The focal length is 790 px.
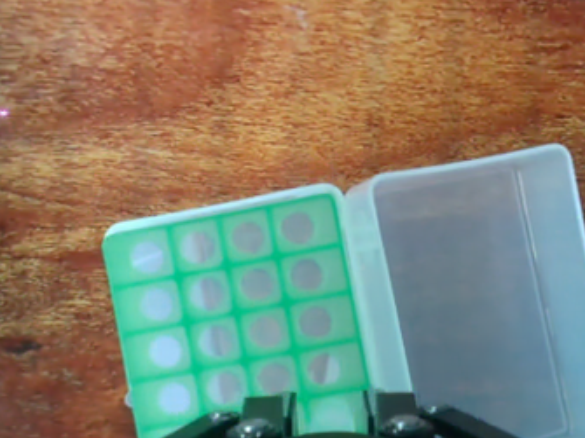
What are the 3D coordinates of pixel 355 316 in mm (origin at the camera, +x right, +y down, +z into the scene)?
(22, 34, 276)

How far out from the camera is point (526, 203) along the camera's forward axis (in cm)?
39.8

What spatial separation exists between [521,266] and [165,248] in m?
0.201

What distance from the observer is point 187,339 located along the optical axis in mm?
281

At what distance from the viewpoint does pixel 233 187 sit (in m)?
0.412

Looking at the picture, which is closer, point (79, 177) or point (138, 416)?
point (138, 416)

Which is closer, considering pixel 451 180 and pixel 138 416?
pixel 138 416

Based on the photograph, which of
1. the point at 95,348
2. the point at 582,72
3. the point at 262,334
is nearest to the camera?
the point at 262,334

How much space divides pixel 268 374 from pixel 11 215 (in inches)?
8.13

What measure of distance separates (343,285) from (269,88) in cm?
16.3

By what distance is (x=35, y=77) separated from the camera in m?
0.417

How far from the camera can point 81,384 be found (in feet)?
1.390

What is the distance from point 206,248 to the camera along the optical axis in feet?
0.915

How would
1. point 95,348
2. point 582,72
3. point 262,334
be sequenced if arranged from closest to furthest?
point 262,334, point 582,72, point 95,348

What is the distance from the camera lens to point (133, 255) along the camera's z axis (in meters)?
0.282

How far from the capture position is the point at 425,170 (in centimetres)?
39.4

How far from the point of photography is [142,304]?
0.282 meters

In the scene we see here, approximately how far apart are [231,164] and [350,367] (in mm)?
165

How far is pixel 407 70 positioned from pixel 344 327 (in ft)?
0.575

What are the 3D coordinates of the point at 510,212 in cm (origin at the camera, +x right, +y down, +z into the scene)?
(11.2, -0.3, 39.9)

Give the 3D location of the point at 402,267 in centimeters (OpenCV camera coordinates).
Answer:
(5.6, 2.5, 40.3)

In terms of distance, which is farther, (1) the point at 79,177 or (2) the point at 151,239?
(1) the point at 79,177

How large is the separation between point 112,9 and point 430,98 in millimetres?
171
